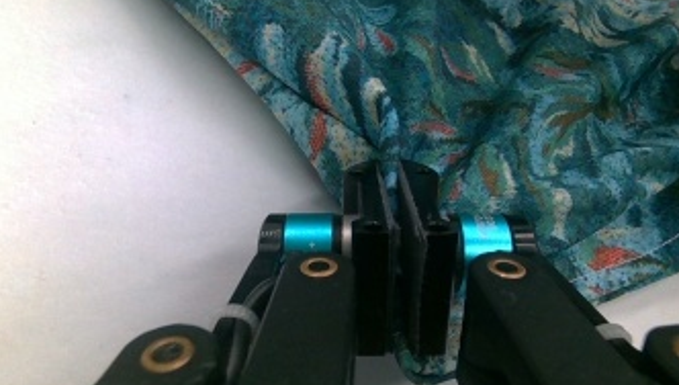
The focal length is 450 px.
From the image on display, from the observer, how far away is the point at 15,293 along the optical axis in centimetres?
9.2

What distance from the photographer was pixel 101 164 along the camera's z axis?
110 mm

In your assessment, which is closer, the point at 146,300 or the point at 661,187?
the point at 146,300

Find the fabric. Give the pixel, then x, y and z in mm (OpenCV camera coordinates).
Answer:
(547, 72), at (73, -42, 153)

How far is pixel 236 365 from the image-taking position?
6.2 cm

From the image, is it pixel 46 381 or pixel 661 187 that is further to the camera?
pixel 661 187

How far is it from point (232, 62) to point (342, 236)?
0.188 feet

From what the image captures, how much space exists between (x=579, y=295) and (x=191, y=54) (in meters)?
0.118

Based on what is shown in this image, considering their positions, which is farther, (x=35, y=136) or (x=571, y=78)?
(x=571, y=78)

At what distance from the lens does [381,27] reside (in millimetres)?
142

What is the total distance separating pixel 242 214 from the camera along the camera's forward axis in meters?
0.111

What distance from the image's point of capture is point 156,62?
0.129m

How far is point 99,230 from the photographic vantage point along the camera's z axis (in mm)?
102

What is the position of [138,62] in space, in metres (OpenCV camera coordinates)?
(-0.057, -0.037, 0.127)

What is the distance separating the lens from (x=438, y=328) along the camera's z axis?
8.6 centimetres

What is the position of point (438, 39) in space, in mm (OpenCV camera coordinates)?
(33, -50, 146)
